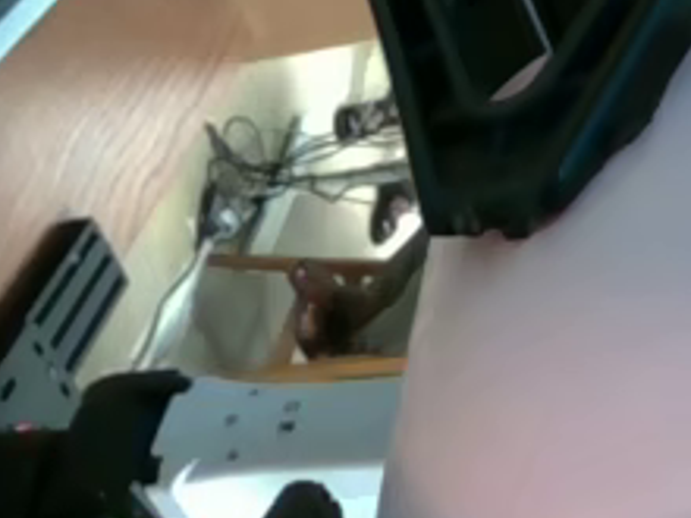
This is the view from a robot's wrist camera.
Looking through the camera, the spot at pixel (1, 428) is about 587 millimeters away.
Depth-wise, of the spot at pixel (45, 186) and the spot at pixel (356, 284), the nearer is the spot at pixel (45, 186).
Between the spot at pixel (444, 117) and the spot at pixel (127, 215), the one closer to the camera is the spot at pixel (444, 117).
